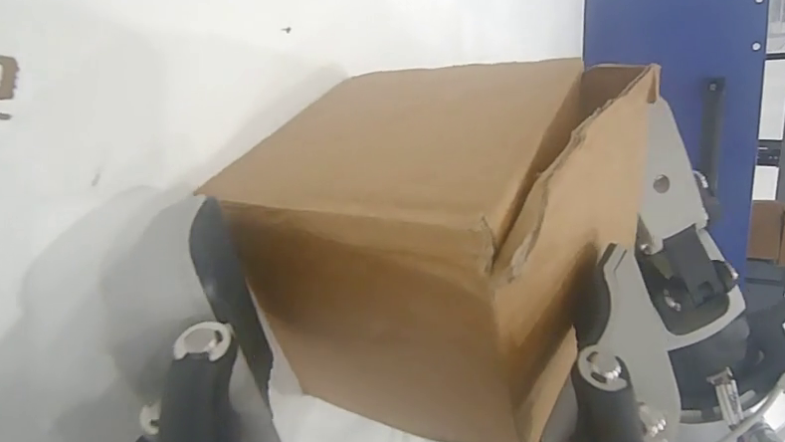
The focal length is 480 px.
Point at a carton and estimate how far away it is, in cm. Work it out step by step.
Pixel: (390, 167)
Edge pixels: (225, 211), (583, 262)
Size in pixels = √((583 − 225)² + (262 − 211)²) = 362 px
Physical size ≈ 8.6 cm
Depth = focal length × physical size ÷ size in pixels = 480 × 8.6 ÷ 362 = 11.4 cm
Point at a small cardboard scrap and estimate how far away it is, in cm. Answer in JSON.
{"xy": [7, 81], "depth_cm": 8.5}
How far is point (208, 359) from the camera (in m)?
0.090
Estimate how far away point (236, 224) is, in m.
0.110
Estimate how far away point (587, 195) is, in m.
0.114
